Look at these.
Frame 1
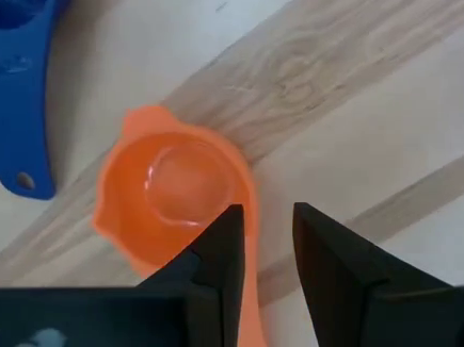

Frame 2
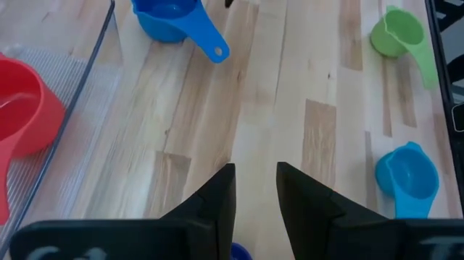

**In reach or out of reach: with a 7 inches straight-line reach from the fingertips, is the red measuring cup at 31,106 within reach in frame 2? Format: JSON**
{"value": false}

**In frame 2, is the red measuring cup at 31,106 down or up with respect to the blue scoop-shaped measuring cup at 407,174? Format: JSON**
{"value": "up"}

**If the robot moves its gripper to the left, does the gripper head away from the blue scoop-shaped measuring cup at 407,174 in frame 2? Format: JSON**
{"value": true}

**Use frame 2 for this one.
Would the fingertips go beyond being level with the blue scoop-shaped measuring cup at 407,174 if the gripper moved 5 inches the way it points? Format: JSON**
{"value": false}

